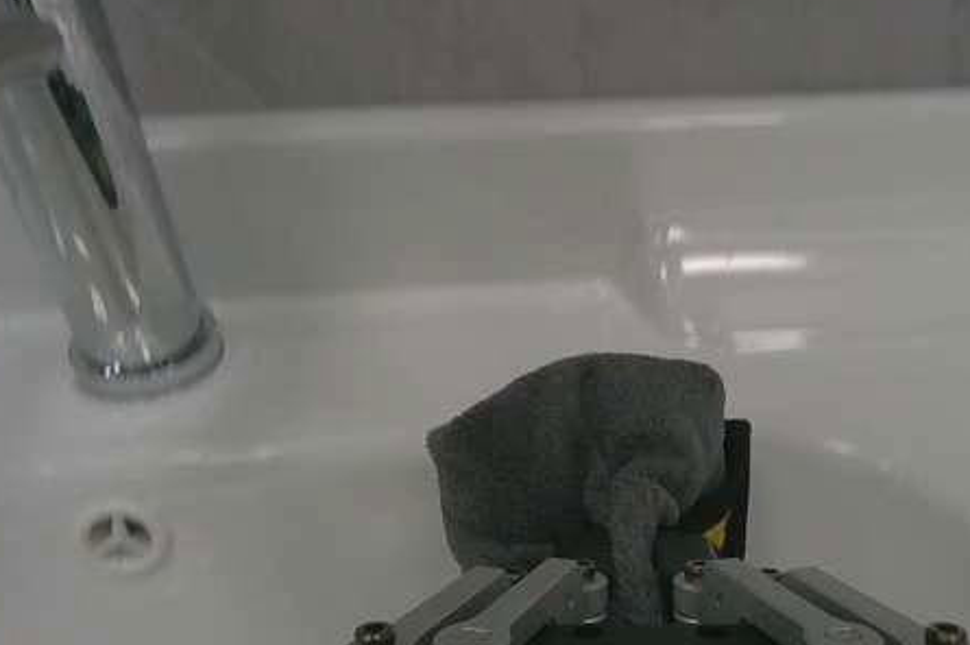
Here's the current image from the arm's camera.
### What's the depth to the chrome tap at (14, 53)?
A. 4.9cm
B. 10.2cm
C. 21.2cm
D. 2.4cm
C.

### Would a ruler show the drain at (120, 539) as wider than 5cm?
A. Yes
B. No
B.

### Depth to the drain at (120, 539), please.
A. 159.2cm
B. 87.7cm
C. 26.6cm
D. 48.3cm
C.

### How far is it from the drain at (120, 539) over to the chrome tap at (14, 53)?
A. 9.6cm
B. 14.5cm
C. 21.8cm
B.

